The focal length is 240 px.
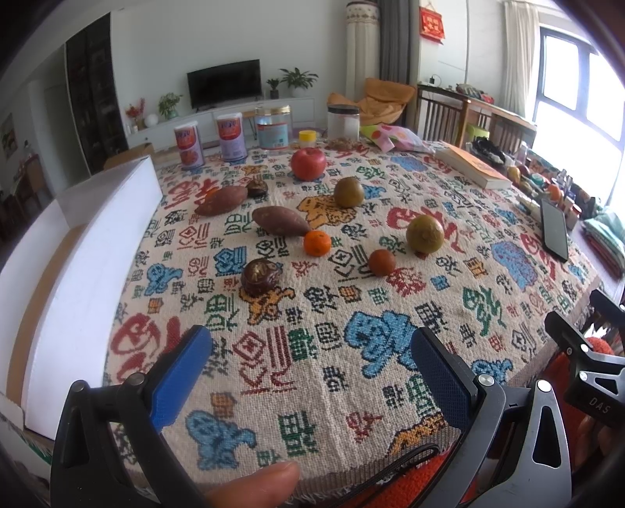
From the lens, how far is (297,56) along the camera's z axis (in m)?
2.104

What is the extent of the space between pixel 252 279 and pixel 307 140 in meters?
0.457

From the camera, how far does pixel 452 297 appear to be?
0.241 metres

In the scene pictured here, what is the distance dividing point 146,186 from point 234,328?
0.333 metres

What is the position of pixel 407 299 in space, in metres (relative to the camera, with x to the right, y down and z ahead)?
(0.106, 0.044, 0.244)

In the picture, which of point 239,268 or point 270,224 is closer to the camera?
point 239,268

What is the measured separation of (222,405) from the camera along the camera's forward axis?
6.62 inches

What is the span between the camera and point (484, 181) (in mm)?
441

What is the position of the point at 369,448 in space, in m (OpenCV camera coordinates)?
(0.046, 0.146, 0.139)

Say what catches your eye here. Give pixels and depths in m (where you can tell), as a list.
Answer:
- tangerine (317, 242): 0.282 m
- white open box (90, 250)
- small brown fruit (382, 263): 0.258 m
- patterned tablecloth (352, 352): 0.204 m
- red apple (308, 163): 0.413 m

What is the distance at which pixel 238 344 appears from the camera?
0.212 metres

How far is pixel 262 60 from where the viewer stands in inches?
81.18

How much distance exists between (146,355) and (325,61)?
320.2cm

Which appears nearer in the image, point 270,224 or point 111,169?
point 270,224

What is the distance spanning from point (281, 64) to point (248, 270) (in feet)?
9.778

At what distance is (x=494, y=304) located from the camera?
8.99 inches

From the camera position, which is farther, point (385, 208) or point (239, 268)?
point (385, 208)

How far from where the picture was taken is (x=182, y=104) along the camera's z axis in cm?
215.8
